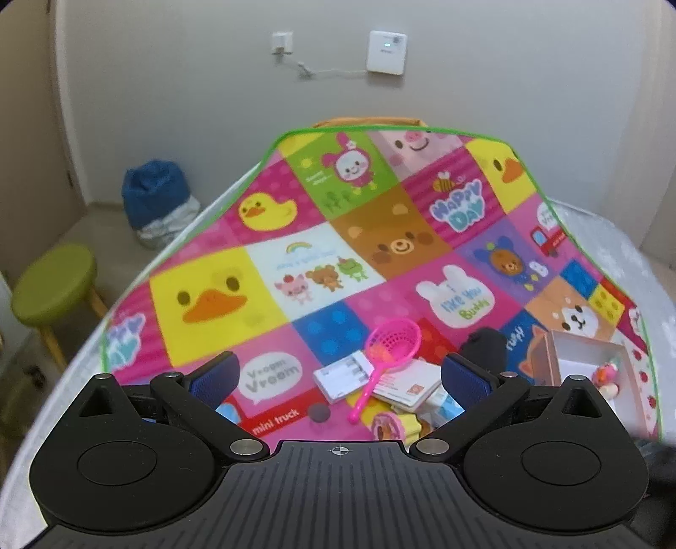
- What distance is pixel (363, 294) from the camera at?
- 54.3cm
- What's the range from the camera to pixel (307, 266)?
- 58.7cm
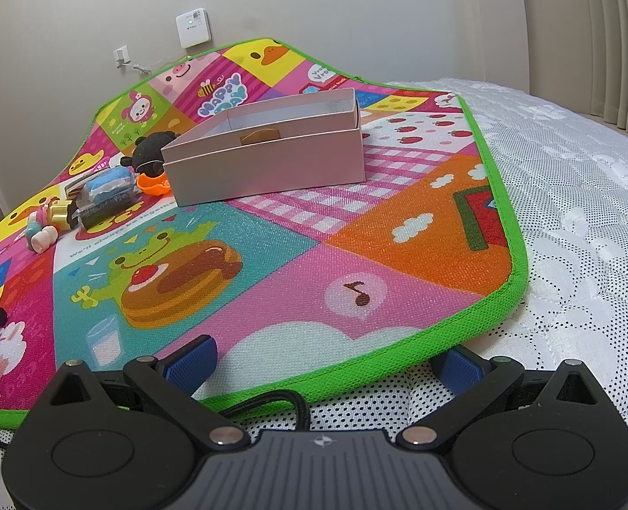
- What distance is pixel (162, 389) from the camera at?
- 6.9cm
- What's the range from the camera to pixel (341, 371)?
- 12.0cm
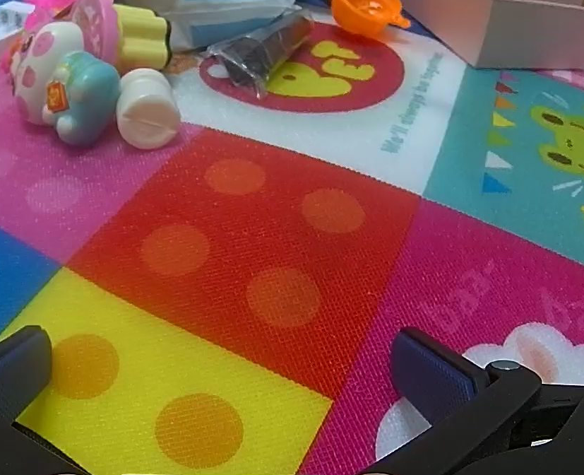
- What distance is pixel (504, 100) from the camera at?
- 27.6cm
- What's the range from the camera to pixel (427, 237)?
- 18.5cm
